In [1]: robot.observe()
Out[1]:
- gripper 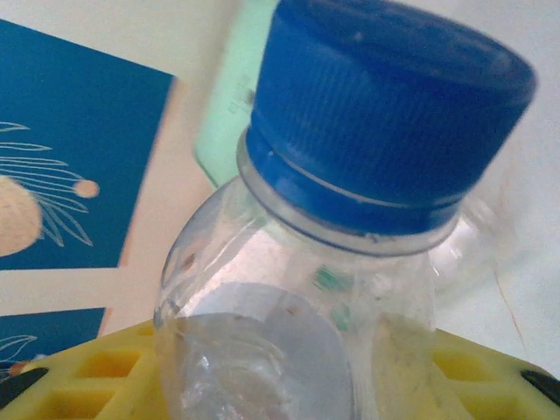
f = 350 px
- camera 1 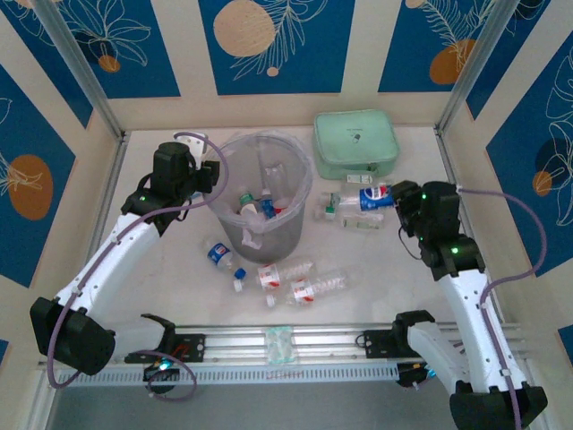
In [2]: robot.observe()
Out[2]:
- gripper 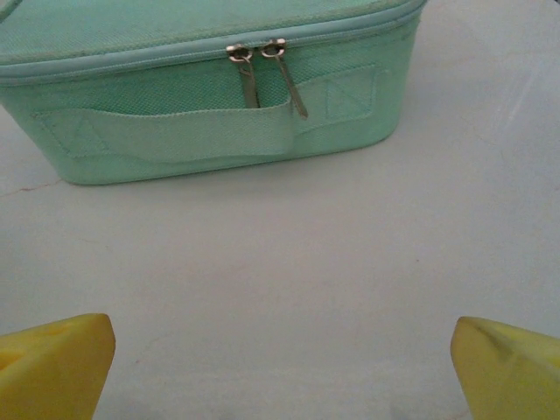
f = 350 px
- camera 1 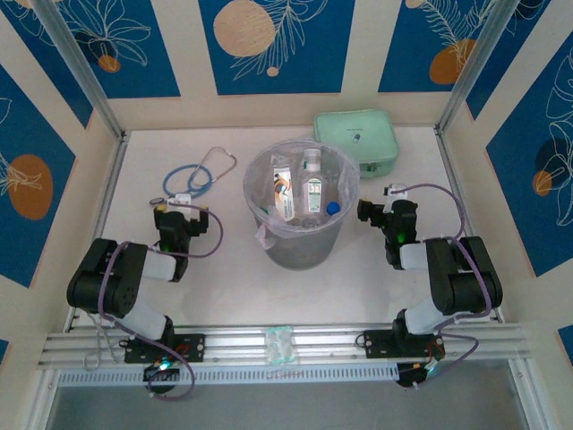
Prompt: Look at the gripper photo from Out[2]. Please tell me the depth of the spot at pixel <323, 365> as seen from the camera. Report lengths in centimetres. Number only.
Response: 14.8

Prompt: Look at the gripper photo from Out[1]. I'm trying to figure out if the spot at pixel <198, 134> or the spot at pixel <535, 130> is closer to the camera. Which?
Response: spot at pixel <535, 130>

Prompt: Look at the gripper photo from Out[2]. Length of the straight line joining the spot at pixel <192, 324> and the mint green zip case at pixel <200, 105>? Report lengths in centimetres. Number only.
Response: 11.1

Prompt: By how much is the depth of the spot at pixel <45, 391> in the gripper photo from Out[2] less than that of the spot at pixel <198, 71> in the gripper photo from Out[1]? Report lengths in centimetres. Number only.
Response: 46.6

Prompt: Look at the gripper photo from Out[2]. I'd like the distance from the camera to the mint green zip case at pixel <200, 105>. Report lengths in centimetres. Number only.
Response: 18.0

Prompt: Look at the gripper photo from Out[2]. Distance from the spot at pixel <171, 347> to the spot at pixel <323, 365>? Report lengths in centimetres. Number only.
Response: 7.0

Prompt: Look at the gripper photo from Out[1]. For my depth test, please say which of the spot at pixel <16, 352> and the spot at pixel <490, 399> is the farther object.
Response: spot at pixel <16, 352>

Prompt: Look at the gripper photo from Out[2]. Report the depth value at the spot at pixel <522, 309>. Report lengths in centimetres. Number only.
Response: 15.4

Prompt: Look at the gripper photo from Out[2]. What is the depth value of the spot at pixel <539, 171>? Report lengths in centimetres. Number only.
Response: 20.2

